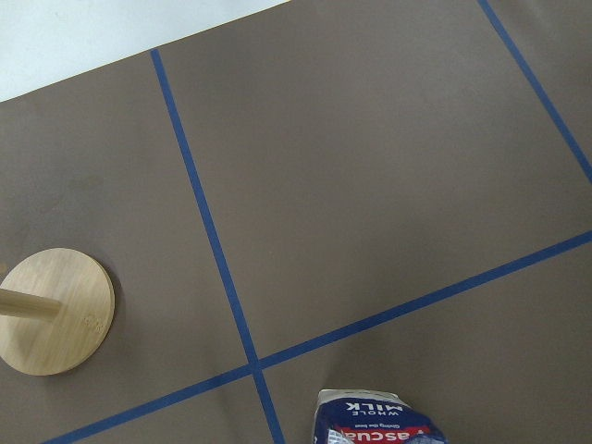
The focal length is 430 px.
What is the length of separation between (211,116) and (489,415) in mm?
427

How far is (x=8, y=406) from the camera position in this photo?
0.428m

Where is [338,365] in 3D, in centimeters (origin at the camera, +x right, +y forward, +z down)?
(4.0, 41.9, 13.7)

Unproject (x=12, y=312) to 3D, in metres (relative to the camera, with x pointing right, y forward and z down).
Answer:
(-0.249, 0.375, 0.077)

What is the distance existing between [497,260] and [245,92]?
336mm

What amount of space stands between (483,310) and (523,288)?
4.6cm

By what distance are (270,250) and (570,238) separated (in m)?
0.308

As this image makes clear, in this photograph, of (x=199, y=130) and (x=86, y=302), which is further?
(x=199, y=130)

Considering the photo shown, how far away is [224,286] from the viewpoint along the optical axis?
1.468 feet

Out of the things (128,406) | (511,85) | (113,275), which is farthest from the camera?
(511,85)

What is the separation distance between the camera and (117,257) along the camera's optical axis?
0.464 meters

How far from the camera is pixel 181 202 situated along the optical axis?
477 millimetres

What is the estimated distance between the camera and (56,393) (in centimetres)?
42.8

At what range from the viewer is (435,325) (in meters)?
0.424

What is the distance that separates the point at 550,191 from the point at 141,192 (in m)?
0.444

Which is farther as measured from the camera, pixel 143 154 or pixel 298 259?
pixel 143 154

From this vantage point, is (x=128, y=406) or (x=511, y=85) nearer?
(x=128, y=406)

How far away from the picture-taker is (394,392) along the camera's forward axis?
409mm

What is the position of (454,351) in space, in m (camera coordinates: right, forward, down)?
(0.153, 0.415, 0.123)

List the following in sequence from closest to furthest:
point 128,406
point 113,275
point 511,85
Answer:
point 128,406 < point 113,275 < point 511,85

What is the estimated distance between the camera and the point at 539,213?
1.467 ft

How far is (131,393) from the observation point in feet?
1.390

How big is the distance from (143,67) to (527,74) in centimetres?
45.6
